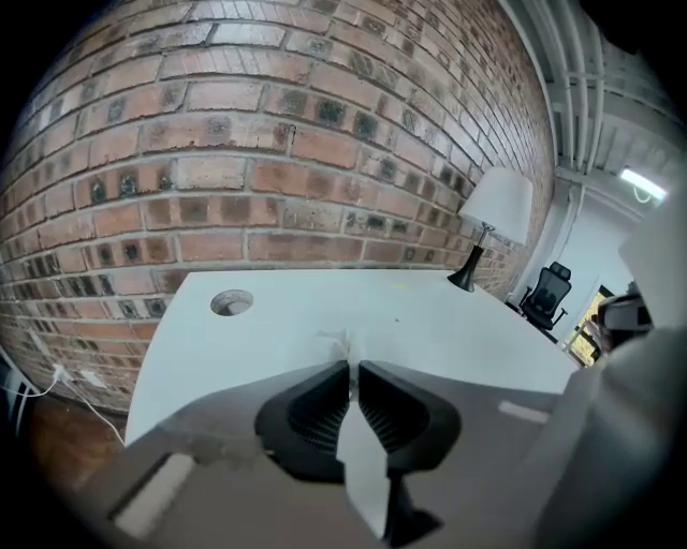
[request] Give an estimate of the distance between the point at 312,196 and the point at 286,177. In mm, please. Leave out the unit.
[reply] 55
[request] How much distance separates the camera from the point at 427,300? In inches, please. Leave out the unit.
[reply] 12.8
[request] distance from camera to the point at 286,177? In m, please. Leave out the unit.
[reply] 0.225
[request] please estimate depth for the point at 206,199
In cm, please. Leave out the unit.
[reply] 18.7
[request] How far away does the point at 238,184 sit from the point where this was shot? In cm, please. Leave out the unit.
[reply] 19.9
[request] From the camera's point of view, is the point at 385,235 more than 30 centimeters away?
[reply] yep
